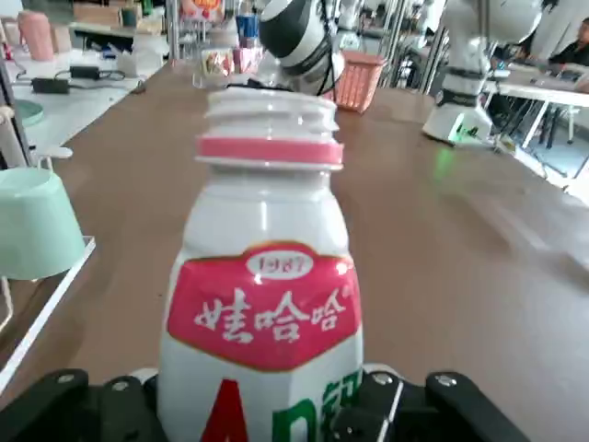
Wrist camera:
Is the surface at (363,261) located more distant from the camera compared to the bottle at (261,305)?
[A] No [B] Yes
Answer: B
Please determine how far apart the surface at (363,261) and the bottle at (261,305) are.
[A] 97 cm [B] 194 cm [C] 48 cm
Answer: C
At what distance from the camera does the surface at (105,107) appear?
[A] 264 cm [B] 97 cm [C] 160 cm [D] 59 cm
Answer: B
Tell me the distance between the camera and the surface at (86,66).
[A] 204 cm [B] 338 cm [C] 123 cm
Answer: C
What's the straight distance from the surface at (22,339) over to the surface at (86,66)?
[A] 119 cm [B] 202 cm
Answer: A
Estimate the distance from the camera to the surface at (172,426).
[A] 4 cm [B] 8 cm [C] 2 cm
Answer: B
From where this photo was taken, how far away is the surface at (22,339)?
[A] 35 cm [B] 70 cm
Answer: A
